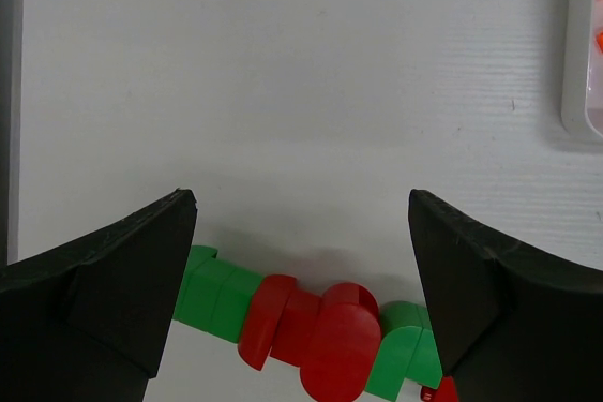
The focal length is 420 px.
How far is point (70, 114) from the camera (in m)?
0.323
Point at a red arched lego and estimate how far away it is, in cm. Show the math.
Position in the image: (270, 299)
Edge pixels: (246, 361), (280, 275)
Apparent span = sqrt((280 - 246)**2 + (361 - 275)**2) = 92 px
True span ~ 5.7 cm
Distance from the camera = focal length * true span / apparent span = 420 * 5.7 / 92 = 26.0 cm
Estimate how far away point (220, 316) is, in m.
0.240
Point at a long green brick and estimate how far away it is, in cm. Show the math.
Position in the image: (210, 276)
Edge pixels: (190, 325), (218, 260)
Apparent span = sqrt((218 - 190)**2 + (325 - 260)**2) = 71 px
True span ~ 4.1 cm
Distance from the camera = focal length * true span / apparent span = 420 * 4.1 / 71 = 24.3 cm
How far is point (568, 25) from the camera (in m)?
0.238
